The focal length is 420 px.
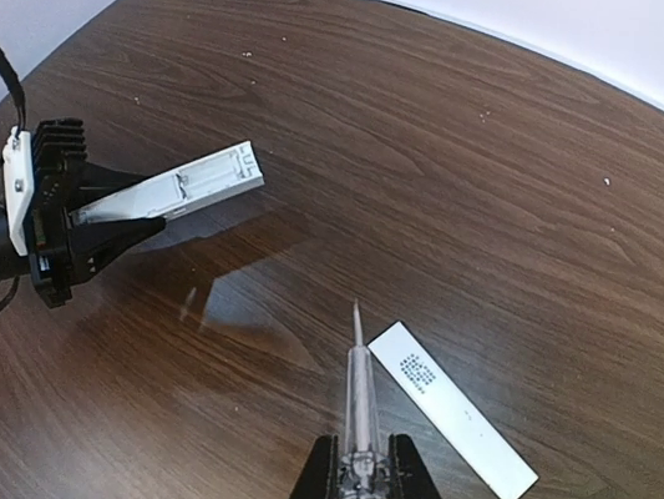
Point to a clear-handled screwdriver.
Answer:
(356,387)

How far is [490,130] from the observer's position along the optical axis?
375mm

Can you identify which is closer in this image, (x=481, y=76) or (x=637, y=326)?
(x=637, y=326)

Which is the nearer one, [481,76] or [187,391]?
[187,391]

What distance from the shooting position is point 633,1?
12.78 inches

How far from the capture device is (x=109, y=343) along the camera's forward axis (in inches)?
11.98

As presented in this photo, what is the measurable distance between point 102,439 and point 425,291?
27.2 cm

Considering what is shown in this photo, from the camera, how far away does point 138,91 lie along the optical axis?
1.449 ft

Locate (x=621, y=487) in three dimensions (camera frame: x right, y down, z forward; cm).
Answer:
(20.4, 17.6, 22.2)

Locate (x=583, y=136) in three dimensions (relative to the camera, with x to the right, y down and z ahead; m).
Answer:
(0.255, -0.113, 0.366)

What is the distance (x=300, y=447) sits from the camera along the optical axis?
0.862ft

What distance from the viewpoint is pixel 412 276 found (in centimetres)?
31.4

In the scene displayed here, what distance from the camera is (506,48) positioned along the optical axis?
436mm

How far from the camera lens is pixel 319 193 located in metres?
0.35

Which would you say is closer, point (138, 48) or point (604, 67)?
point (604, 67)

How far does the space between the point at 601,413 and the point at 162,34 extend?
64.7cm

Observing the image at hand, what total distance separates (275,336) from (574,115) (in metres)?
0.37

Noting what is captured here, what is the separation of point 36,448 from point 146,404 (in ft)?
0.39
